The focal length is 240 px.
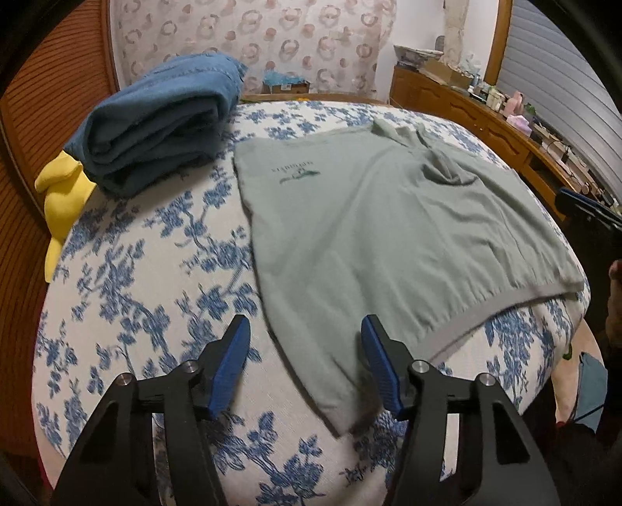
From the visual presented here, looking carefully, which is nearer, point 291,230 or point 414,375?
point 414,375

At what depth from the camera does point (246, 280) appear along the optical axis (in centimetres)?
14.1

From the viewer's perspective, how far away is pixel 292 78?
1.480 m

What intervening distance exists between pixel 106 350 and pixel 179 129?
0.621 ft

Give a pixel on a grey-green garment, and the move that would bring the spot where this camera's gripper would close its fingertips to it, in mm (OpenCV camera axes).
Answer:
(381, 234), offset (56, -55, 39)

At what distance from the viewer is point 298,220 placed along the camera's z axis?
17.2 cm

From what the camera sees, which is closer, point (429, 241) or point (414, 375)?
point (414, 375)

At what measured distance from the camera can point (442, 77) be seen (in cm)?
115.0

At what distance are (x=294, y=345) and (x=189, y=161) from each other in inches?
8.40

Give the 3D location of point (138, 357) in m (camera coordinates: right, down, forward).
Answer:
(-0.095, 0.054, 0.106)

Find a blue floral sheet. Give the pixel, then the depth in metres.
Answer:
(136, 292), 0.129 metres

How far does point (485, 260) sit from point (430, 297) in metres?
0.082

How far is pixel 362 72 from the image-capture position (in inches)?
60.11

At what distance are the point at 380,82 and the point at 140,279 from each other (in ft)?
7.654

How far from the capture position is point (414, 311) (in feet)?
0.439

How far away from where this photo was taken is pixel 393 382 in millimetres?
68

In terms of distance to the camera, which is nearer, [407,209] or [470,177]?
[407,209]

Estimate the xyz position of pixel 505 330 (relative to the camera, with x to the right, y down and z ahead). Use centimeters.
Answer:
(15.0, 5.1, 12.8)

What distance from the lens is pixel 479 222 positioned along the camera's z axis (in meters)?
0.192
